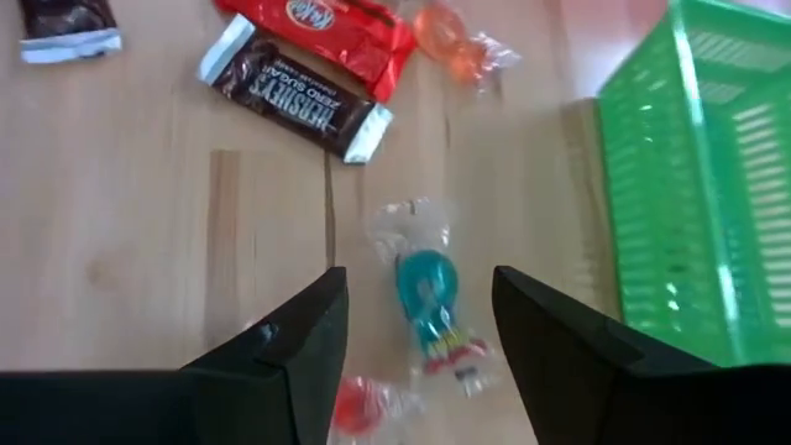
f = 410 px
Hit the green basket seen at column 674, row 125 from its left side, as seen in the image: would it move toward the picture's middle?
no
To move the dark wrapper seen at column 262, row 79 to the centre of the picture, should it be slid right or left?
right
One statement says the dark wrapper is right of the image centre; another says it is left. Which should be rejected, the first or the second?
the first
